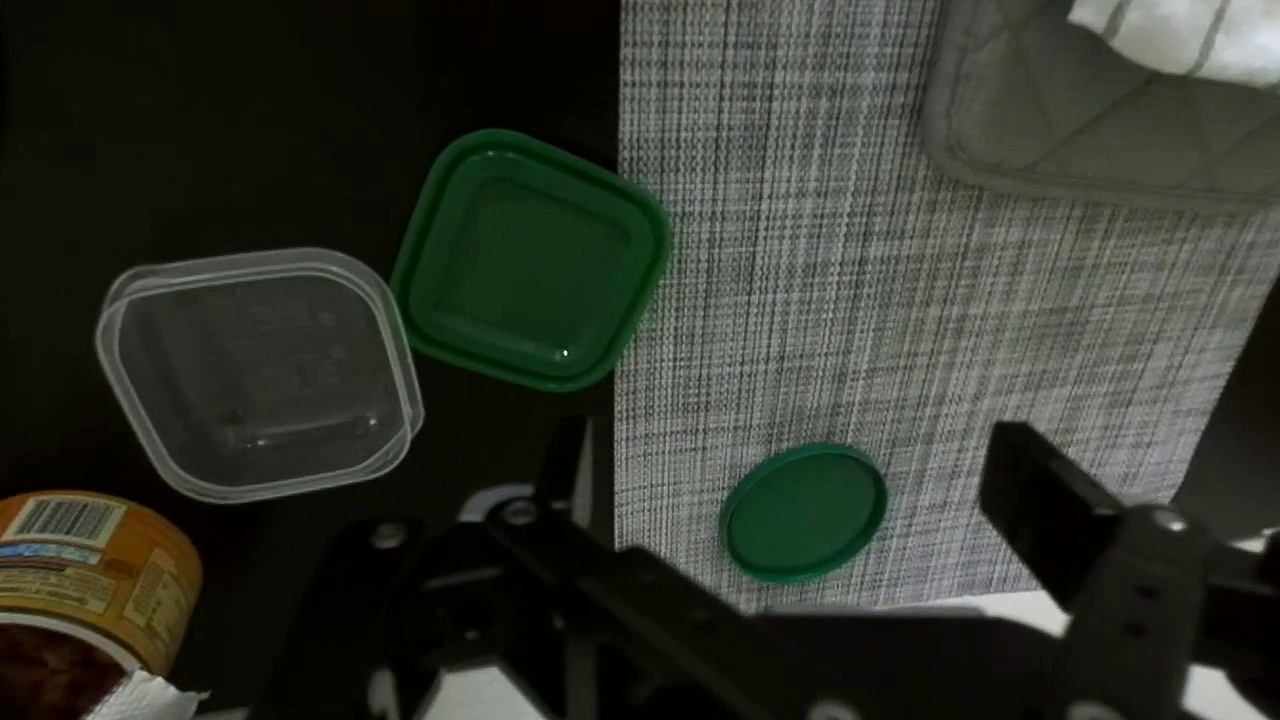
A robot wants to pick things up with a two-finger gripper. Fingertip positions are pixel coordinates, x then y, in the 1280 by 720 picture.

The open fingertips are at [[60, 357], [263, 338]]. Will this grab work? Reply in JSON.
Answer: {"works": true}

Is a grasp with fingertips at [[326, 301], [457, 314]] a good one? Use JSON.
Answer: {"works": true}

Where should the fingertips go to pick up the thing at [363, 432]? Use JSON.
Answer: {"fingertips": [[109, 422], [287, 394]]}

